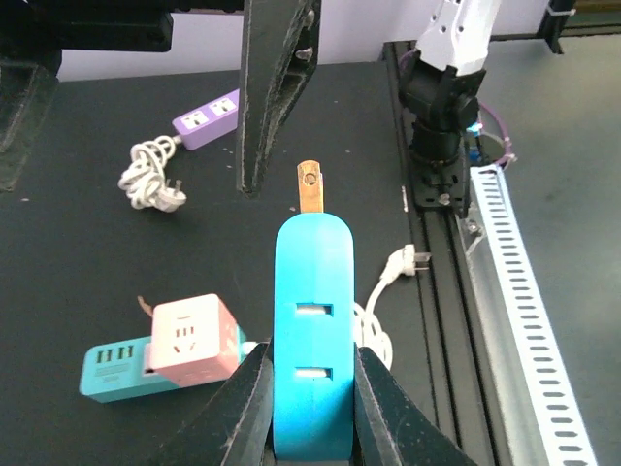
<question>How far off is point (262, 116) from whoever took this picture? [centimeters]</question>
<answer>The camera is 12.2 centimeters from point (262, 116).</answer>
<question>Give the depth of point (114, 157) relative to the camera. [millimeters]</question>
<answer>Its depth is about 602 millimeters.</answer>
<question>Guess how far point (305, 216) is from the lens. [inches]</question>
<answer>Depth: 3.4 inches.</answer>
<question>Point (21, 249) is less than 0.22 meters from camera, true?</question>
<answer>no</answer>
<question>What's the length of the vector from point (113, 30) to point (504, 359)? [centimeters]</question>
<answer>I'd say 40.8 centimeters.</answer>
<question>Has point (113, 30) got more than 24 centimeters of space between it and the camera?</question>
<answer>no</answer>
